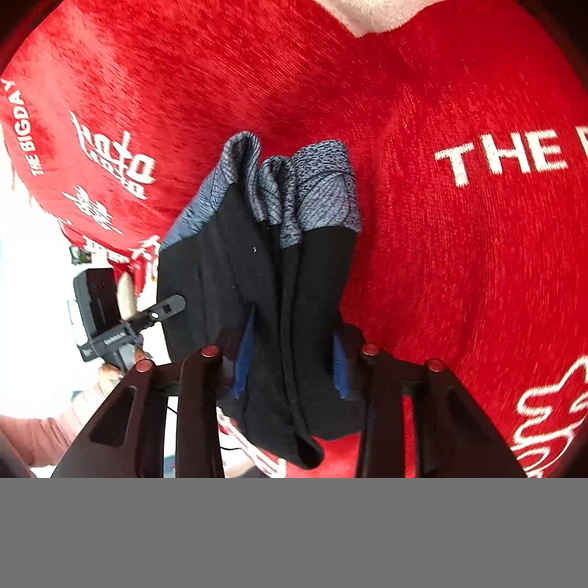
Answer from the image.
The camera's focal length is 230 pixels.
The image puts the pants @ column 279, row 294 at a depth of 4.6 inches.
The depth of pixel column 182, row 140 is 6.5 inches.
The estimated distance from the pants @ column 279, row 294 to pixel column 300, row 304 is 0.5 inches.
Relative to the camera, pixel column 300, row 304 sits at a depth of 4.3 inches.
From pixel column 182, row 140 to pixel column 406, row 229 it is 7.4 inches.
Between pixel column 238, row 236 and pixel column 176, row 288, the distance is 5.9 inches.
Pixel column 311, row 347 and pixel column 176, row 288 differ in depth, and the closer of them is pixel column 311, row 347.
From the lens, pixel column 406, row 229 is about 4.8 inches away.
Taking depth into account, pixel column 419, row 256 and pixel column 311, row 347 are 3.0 inches apart.
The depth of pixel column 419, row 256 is 4.5 inches.
